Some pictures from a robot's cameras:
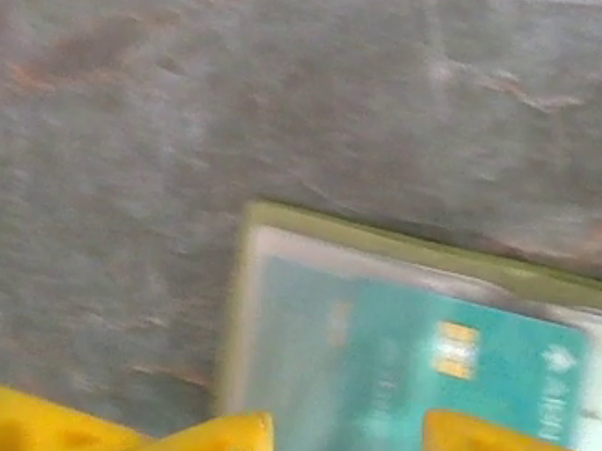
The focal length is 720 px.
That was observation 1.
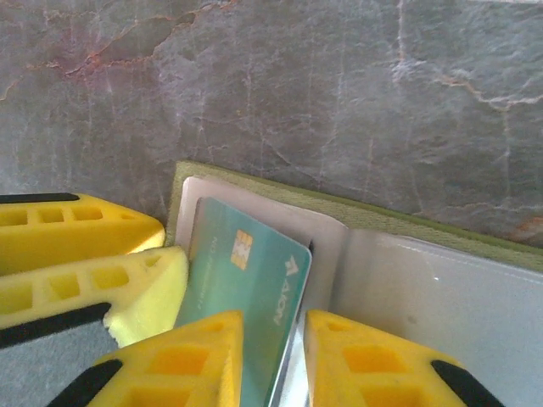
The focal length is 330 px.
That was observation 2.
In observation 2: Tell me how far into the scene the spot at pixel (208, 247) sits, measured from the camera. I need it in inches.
About 4.6 in from the camera.
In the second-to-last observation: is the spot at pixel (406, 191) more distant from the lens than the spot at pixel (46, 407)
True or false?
true
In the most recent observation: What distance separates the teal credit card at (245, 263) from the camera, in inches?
About 4.1 in.
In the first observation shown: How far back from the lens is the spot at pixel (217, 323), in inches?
I'd estimate 7.9 in.
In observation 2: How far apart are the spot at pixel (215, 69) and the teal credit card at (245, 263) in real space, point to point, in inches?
Around 2.9 in, point to point.
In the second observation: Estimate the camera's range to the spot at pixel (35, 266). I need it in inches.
About 4.5 in.
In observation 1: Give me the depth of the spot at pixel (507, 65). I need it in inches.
6.0 in from the camera.
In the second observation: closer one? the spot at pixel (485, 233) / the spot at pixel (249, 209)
Looks like the spot at pixel (485, 233).
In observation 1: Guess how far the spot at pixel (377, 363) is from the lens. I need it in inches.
Looks like 6.4 in.
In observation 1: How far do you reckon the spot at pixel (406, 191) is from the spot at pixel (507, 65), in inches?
Around 1.5 in, point to point.
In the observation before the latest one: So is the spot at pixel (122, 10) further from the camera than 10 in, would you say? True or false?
false
